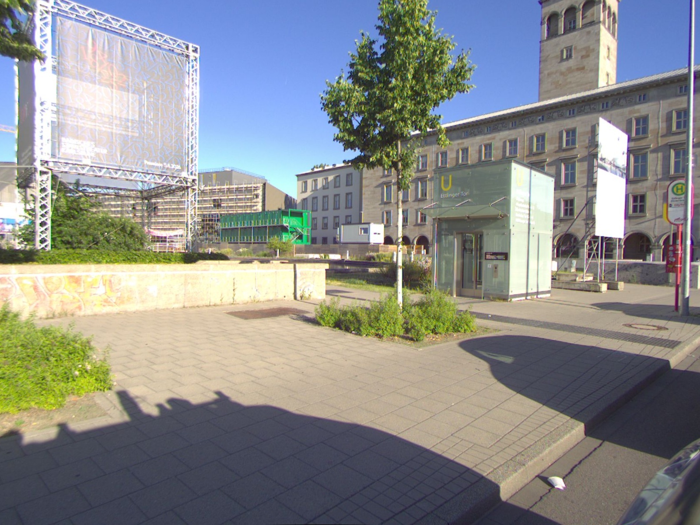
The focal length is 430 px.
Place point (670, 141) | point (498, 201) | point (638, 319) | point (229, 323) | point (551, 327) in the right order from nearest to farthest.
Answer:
1. point (229, 323)
2. point (551, 327)
3. point (638, 319)
4. point (498, 201)
5. point (670, 141)

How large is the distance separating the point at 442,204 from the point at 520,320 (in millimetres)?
6610

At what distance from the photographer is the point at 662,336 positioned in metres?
8.19

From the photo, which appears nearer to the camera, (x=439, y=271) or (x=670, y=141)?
(x=439, y=271)

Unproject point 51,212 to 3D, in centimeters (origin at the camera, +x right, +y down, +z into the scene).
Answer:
(-1009, -162, 1406)

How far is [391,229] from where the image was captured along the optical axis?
244 ft

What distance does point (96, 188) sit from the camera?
18.0 meters

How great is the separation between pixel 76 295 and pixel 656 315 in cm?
1272

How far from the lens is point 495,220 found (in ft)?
46.0

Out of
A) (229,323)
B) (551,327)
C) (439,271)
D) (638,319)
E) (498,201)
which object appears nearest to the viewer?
(229,323)

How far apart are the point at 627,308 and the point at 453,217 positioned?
5488 millimetres

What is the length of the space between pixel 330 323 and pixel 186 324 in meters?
2.53

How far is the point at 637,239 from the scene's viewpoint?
53106 millimetres

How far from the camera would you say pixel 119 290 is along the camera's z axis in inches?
326

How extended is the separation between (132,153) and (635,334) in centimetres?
1496

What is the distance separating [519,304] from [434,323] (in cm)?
579

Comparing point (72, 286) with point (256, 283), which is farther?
point (256, 283)

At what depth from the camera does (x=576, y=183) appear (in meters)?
54.3

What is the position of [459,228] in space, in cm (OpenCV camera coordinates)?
(365, -110, 1483)

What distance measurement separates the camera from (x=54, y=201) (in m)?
14.6

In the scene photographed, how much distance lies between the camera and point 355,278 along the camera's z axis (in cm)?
1837

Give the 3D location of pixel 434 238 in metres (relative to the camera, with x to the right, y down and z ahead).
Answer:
(2.89, -0.81, 15.27)

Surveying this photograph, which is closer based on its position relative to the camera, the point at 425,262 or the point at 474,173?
the point at 474,173
